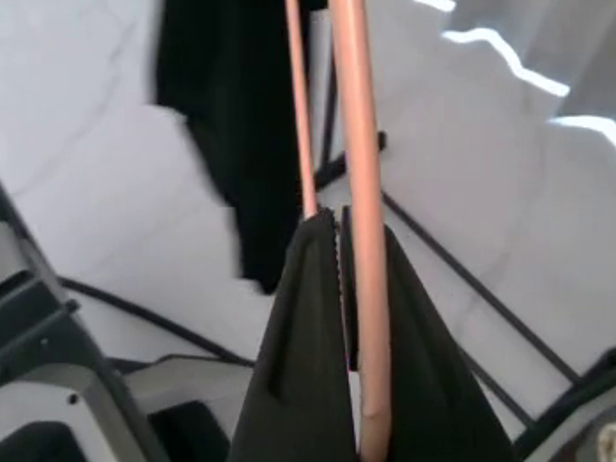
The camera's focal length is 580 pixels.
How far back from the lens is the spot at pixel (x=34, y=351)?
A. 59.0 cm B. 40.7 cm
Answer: B. 40.7 cm
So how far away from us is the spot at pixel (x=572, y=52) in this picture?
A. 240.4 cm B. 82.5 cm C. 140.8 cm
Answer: C. 140.8 cm
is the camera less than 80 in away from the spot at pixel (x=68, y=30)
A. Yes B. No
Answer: A. Yes
